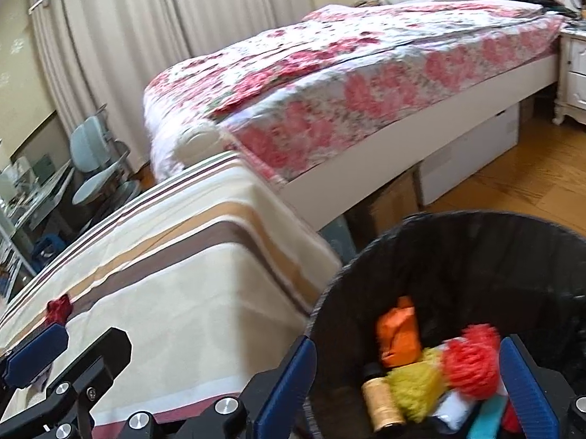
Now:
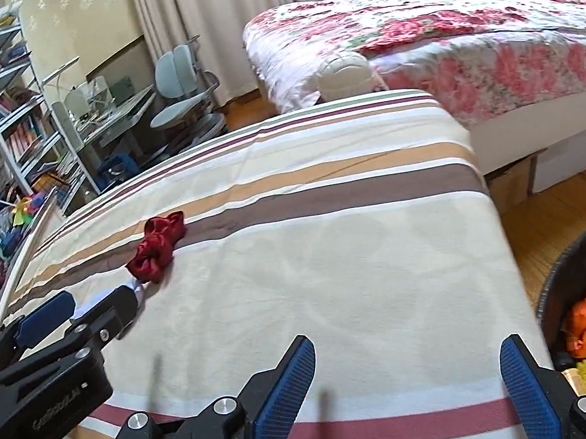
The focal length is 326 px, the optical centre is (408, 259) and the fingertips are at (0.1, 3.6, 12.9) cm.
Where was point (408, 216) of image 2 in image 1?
[177, 274]
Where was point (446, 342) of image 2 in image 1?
[175, 365]
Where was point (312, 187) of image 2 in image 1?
[134, 262]
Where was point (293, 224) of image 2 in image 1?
[121, 293]
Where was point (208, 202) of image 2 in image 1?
[85, 283]
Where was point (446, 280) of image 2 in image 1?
[185, 320]
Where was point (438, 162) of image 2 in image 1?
[208, 223]
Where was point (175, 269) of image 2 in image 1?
[66, 337]
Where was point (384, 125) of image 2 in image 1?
[190, 196]
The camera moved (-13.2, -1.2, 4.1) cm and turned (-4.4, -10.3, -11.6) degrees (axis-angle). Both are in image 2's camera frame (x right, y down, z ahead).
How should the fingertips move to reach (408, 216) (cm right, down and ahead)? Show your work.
In image 1: (177, 274)
Lens distortion: too large to triangulate
Depth by eye ≈ 18.6 cm
Right of the camera = (x - centre x) * depth / focal length = (408 - 408) * 18.6 / 326 = 0.0 cm
Down from the camera = (y - centre y) * depth / focal length = (216 - 259) * 18.6 / 326 = -2.5 cm
Offset = (right, down, depth) - fingertips = (0.0, -2.5, 18.6) - (0.1, 3.6, 12.9) = (-0.1, -6.1, 5.7) cm
Between the fingers? no
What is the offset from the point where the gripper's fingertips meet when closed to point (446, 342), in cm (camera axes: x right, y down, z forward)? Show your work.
In image 1: (175, 365)
Lens distortion: too large to triangulate
Depth by eye ≈ 13.4 cm
Right of the camera = (x - centre x) * depth / focal length = (446 - 408) * 13.4 / 326 = 1.6 cm
Down from the camera = (y - centre y) * depth / focal length = (342 - 259) * 13.4 / 326 = 3.4 cm
Offset = (right, down, depth) - fingertips = (1.6, 3.4, 13.4) - (0.1, 3.6, 12.9) = (1.5, -0.2, 0.5) cm
Between the fingers? yes
